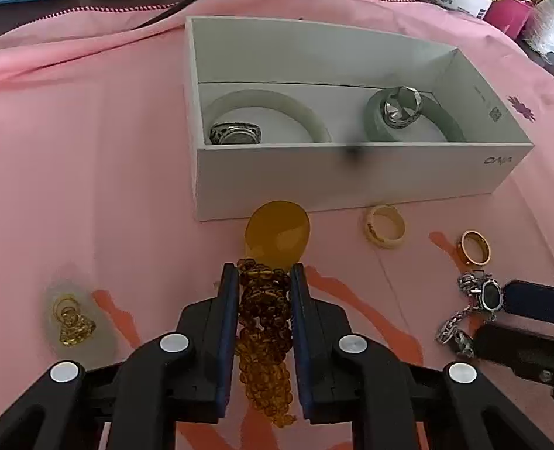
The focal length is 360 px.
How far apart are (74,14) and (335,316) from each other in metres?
0.24

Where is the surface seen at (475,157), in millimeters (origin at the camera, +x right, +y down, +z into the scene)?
(101, -31, 159)

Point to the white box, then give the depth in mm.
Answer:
[355, 172], 146 mm

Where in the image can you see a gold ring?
(473,248)

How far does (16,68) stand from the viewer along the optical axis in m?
0.17

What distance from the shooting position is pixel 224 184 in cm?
13.4

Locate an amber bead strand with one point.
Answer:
[265, 337]

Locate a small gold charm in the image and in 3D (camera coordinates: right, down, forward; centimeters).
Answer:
(72, 322), at (-7.7, 3.9, 11.9)

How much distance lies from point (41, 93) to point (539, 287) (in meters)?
0.29

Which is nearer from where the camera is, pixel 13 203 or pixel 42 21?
pixel 13 203

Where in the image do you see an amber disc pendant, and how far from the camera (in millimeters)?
(278, 234), 135 millimeters

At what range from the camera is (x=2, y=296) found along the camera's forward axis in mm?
115

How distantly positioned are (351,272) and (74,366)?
4.66 inches

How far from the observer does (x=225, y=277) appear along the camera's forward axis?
0.11 m

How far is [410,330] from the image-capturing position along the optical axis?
14.7 cm

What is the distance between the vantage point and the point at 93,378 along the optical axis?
74mm

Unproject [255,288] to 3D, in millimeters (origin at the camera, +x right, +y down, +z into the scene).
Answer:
(-7, 21, 120)

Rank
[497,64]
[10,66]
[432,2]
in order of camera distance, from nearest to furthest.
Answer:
[10,66]
[497,64]
[432,2]

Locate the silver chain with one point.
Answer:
[467,313]

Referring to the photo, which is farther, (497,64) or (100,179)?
(497,64)

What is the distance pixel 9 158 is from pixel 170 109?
0.09 metres

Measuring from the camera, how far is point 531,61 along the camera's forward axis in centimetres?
31.9

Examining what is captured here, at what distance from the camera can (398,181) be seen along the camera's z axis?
0.527 feet
